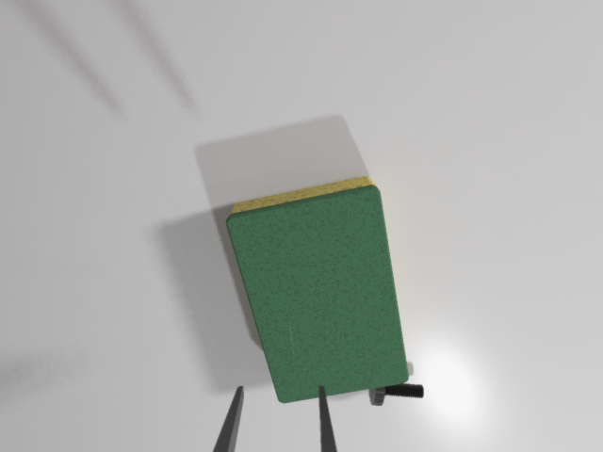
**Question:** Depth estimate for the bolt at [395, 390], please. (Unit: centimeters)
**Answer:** 23.5

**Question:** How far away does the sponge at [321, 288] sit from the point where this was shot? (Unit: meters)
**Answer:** 0.198

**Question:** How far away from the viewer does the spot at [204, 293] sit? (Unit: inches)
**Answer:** 9.0

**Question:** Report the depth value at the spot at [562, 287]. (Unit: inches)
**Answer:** 8.9

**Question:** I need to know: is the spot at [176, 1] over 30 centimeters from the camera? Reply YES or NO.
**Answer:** NO.

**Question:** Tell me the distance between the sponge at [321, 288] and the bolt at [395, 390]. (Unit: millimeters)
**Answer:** 87

